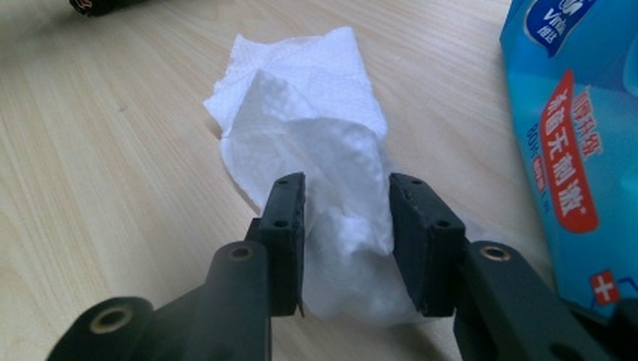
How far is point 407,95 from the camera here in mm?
160

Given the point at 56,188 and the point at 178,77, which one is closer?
the point at 56,188

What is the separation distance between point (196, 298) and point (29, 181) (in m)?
0.17

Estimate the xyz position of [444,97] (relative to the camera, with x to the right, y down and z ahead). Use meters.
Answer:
(0.060, -0.039, 0.155)

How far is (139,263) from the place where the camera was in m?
0.13

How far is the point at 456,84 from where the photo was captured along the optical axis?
158 millimetres

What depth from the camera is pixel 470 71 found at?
162 mm

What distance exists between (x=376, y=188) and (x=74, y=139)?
183 mm

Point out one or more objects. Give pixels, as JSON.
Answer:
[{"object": "crumpled white wipe", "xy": [301, 98]}]

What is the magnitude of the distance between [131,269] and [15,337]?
0.150 ft

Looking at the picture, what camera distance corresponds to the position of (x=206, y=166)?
15.6 centimetres

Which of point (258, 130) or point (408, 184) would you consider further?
point (258, 130)

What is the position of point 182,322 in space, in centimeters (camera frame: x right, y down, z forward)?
(-2.4, 2.5, 5.7)

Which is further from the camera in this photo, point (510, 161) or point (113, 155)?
point (113, 155)

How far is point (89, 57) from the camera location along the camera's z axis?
23.5 cm

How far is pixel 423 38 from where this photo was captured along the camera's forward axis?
0.600 ft

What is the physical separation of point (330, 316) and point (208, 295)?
0.06 meters

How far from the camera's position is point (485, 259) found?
0.06 metres
